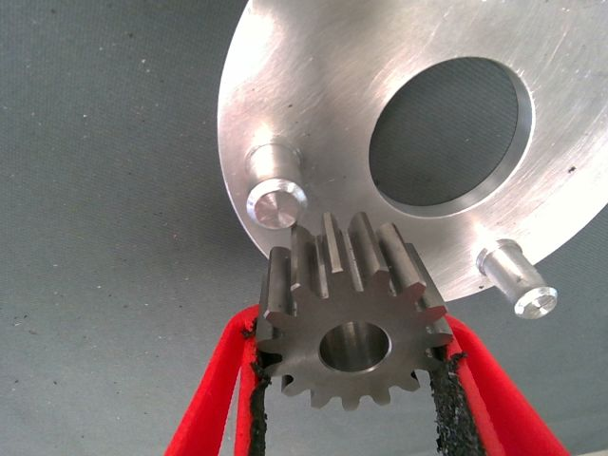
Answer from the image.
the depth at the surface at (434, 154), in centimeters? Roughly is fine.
12 centimeters
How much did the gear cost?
The photo doesn't show what the gear cost, so I can't tell.
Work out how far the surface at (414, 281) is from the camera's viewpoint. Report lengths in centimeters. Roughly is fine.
7 centimeters
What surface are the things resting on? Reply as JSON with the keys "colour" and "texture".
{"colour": "dark grey", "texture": "finely textured"}
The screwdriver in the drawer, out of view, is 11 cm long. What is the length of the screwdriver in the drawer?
The screwdriver in the drawer is 11 cm long.
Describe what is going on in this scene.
A gripper with red and black fingers is holding a metal gear with a hole through its centre. Behind it, a round silver metal plate with a large hole and upright pegs lies on a dark grey surface.
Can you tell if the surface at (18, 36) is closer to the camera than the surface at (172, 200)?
yes
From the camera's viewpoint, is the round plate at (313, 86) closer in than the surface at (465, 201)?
yes
